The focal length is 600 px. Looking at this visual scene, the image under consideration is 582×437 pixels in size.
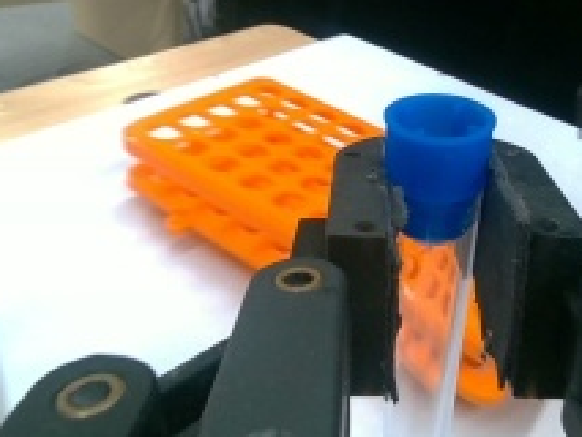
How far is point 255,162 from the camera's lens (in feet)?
1.064

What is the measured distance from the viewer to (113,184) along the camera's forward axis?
0.381 metres

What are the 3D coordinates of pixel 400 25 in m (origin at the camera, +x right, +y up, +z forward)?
(0.249, 0.438, 1.307)

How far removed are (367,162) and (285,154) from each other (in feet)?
0.759

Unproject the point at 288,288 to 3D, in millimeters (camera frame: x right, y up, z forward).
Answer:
(0, -8, 74)

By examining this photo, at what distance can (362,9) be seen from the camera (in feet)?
4.499

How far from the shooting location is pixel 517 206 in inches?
3.22

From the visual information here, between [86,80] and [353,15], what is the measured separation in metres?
0.993

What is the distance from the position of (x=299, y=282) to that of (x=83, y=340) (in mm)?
230

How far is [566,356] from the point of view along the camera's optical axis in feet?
0.261

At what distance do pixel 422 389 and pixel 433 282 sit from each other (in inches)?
0.94

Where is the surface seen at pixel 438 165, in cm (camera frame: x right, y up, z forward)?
(2.4, 0.9, 9.4)

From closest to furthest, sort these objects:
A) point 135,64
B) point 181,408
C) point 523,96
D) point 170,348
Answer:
point 181,408, point 170,348, point 135,64, point 523,96

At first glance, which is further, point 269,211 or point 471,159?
point 269,211

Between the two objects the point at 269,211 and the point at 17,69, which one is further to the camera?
the point at 17,69

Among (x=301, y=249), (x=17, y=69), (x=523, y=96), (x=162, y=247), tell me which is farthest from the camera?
(x=17, y=69)

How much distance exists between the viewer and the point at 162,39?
6.410 feet

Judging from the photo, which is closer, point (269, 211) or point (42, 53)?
point (269, 211)

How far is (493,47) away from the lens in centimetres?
115.4

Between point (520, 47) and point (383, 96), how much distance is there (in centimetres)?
72.4

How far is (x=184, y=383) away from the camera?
0.074m

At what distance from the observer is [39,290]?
0.999 feet

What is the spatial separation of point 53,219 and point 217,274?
0.099m
